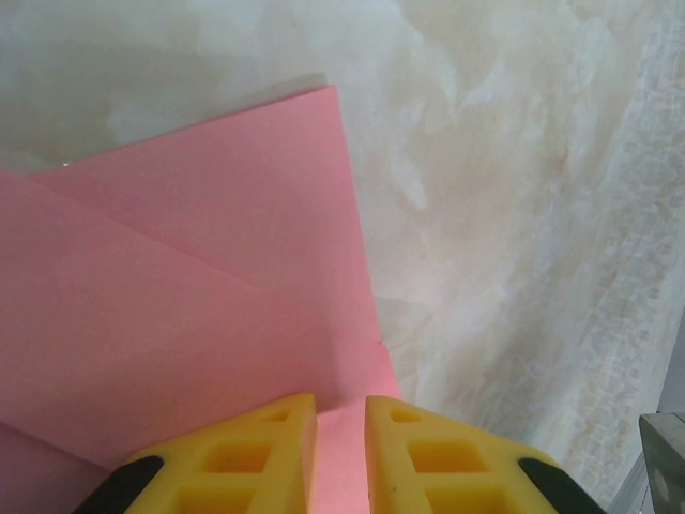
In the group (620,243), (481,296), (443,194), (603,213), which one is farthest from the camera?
(620,243)

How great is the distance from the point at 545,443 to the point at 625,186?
5.49 inches

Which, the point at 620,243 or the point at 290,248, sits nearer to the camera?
the point at 290,248

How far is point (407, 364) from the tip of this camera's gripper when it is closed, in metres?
0.030

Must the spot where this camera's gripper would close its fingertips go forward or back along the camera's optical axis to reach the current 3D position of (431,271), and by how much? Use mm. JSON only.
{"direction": "forward", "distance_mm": 20}

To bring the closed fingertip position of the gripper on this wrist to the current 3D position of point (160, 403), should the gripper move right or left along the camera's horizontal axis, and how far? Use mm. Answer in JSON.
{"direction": "left", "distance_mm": 29}

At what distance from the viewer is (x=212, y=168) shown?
0.065m

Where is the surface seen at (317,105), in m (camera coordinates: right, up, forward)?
(-0.003, 0.028, 0.075)

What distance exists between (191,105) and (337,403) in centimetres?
6.9

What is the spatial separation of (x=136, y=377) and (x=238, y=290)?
0.068 feet

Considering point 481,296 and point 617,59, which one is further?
point 617,59

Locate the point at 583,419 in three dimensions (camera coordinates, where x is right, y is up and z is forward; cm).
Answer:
(15.7, -10.0, 26.4)

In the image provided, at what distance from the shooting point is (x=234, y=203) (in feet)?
0.226

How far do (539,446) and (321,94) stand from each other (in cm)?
21.8

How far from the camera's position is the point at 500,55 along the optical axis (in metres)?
0.112

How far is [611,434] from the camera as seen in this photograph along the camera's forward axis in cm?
34.0

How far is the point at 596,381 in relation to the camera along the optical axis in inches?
10.44

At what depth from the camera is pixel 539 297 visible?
169 millimetres

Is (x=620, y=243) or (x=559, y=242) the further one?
(x=620, y=243)

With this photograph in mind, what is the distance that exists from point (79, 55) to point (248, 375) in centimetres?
5.6

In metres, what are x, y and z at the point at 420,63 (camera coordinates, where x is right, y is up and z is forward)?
(0.019, 0.043, 0.092)

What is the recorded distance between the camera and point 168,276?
0.064m

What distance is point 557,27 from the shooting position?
12.8 centimetres

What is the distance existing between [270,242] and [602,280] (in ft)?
0.697

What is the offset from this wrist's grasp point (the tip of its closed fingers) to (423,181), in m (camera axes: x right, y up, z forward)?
(0.020, 0.053, 0.009)

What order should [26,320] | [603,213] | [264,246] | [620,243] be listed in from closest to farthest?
[26,320]
[264,246]
[603,213]
[620,243]

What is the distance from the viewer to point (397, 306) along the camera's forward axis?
0.352ft
